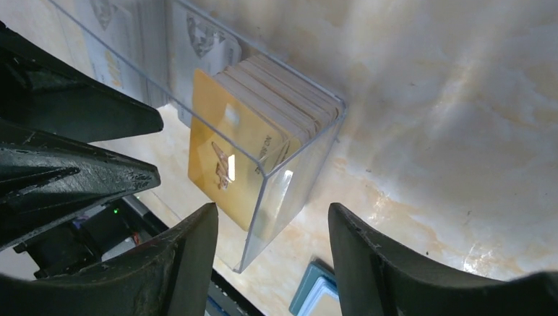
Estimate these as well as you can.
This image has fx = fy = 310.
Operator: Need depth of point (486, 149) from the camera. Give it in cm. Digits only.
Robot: 11.8
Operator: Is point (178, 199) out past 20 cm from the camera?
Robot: yes
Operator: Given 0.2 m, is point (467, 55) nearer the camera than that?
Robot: yes
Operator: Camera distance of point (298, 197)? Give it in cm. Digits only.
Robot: 18.0
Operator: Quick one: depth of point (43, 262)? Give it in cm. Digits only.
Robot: 41.4
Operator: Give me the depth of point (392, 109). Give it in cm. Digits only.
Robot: 13.5
